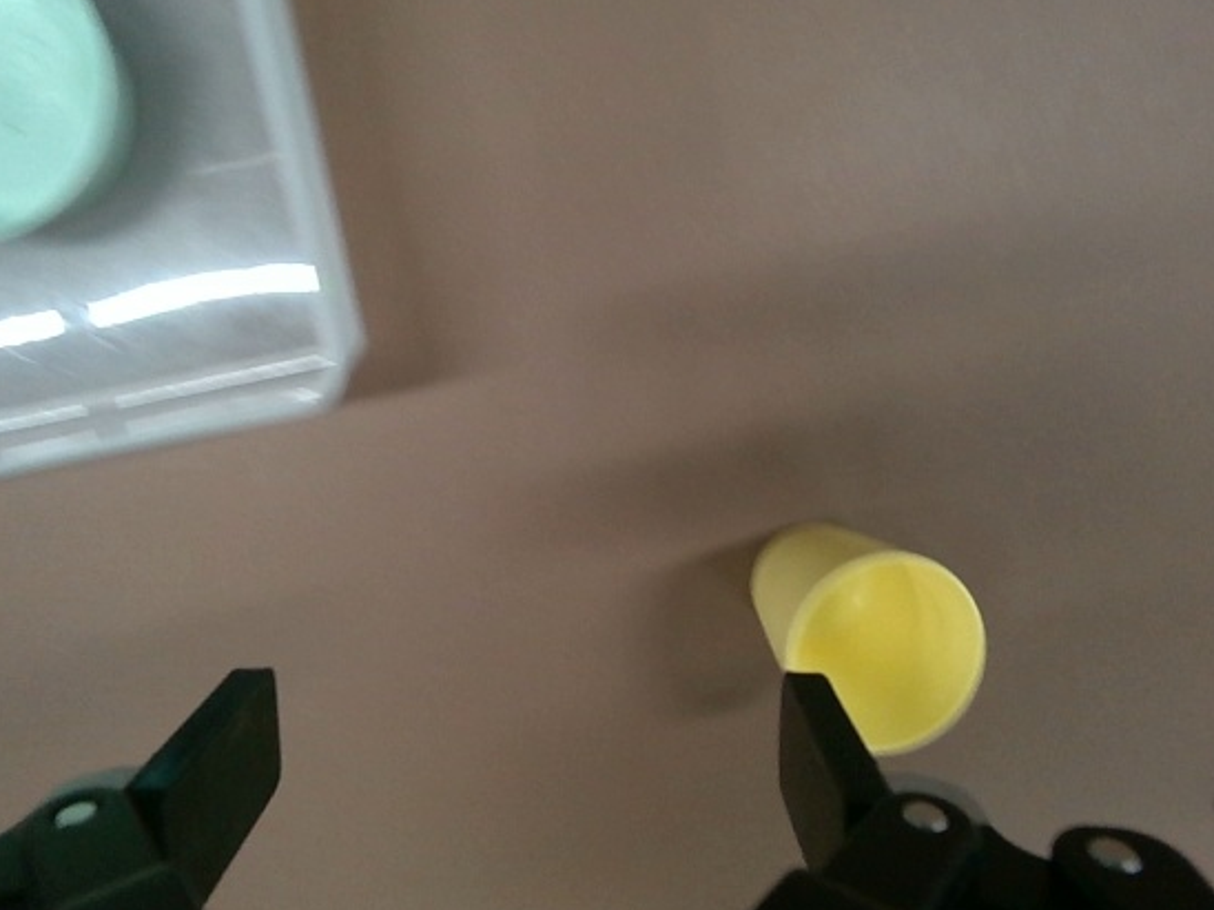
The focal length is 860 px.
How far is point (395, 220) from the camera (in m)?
0.365
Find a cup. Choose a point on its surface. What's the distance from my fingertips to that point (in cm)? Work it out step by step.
Where the fingertips would meet: at (529, 723), depth: about 16.4 cm
Cup: at (865, 612), depth: about 38.6 cm
Ahead = object depth - fingertip depth = 38.6 - 16.4 = 22.2 cm
Right of the fingertips: about 13.8 cm
Down from the fingertips: about 3.4 cm
Distance = sqrt(ahead^2 + right^2 + down^2) = sqrt(22.2^2 + 13.8^2 + 3.4^2) = 26.4 cm
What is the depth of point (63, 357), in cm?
36.1
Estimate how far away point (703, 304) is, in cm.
38.1
